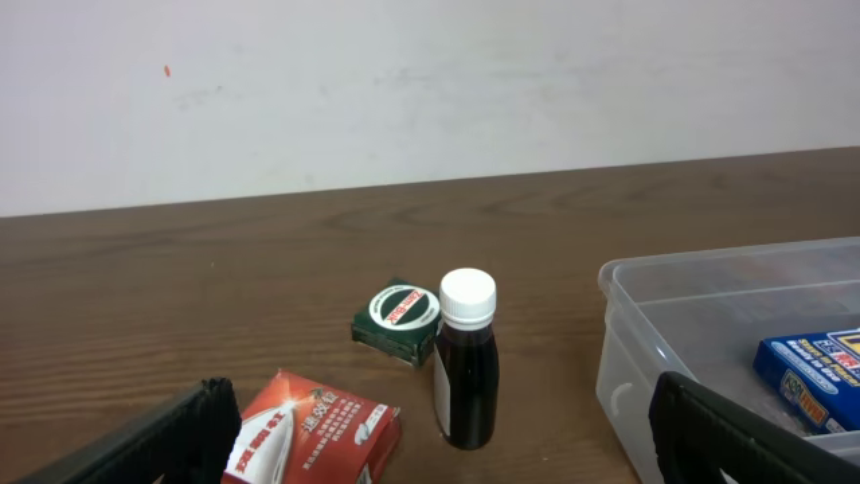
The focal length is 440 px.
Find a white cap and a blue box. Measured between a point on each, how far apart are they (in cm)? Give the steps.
White cap: at (466, 291), depth ≈ 22.5 cm
Blue box: at (808, 363), depth ≈ 26.9 cm
Offset in the image plane ≈ 22.2 cm
Depth offset = 26.9 - 22.5 = 4.4 cm
Distance = √(offset in the image plane² + depth offset²) = √(22.2² + 4.4²) = 22.6 cm
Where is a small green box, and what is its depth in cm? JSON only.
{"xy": [395, 323], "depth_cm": 33.5}
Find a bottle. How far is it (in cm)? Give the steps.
Pixel: (466, 355)
Edges: (434, 359), (497, 359)
Apparent span = 497 - 434 = 63 px
Actual span ≈ 3.6 cm
Distance = focal length · actual span / apparent span = 440 · 3.6 / 63 = 25.1 cm
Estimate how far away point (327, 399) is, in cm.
26.3
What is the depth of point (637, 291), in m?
0.259
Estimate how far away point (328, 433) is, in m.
0.242
